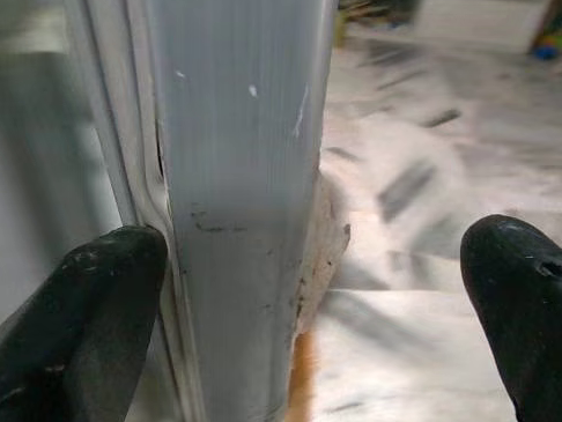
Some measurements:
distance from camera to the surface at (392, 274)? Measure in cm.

109.2 cm.

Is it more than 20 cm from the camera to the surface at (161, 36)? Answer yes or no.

No.

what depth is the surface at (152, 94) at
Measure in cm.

8.5 cm.

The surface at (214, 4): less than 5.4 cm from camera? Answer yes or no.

No.

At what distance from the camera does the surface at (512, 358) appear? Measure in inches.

3.2 in.

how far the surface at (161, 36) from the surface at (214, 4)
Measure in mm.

10 mm.

